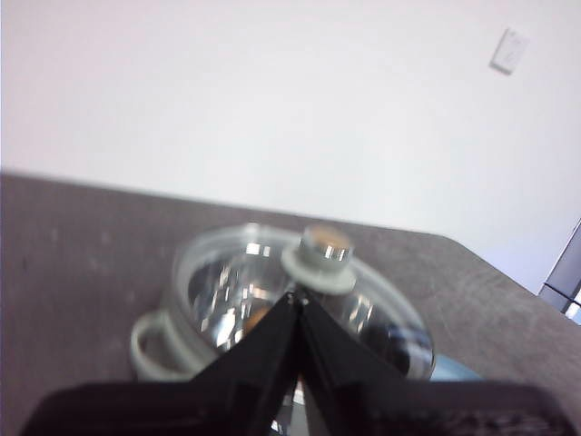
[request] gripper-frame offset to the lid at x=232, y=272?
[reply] Left: 2.5in, then down: 4.7in, then forward: 9.6in.
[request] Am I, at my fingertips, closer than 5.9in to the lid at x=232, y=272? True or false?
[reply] False.
